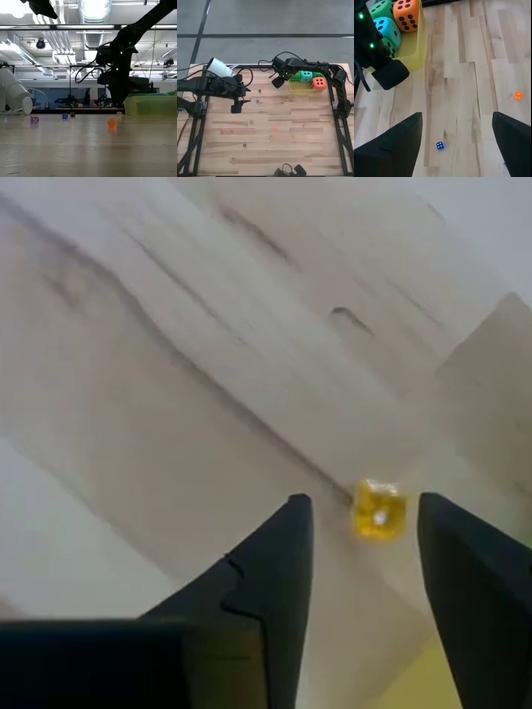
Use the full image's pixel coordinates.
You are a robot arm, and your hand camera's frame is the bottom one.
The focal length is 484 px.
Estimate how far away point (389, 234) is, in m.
0.133
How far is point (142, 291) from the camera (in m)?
0.135
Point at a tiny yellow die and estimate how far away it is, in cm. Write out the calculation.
Pixel: (377, 510)
Endpoints: (375, 539), (383, 483)
Span in the image = sqrt((383 - 375)**2 + (539 - 483)**2) = 57 px
Real span ~ 1.7 cm
Distance from the camera = focal length * real span / span in the image = 484 * 1.7 / 57 = 14.4 cm
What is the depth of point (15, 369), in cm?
13.7
